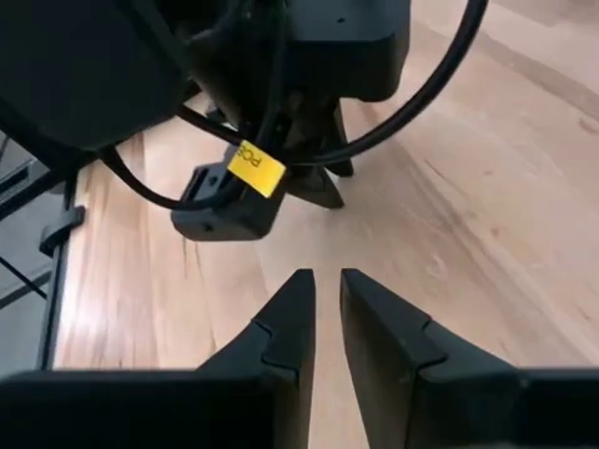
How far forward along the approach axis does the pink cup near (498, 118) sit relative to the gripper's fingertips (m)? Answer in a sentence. I can't find the pink cup in this picture.
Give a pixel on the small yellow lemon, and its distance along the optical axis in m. This image doesn't seem to have a small yellow lemon in it.
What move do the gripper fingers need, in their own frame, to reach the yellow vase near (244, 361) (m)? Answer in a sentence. The camera can't see the yellow vase from here.
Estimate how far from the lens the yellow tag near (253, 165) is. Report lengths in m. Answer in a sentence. Its depth is about 0.172 m.
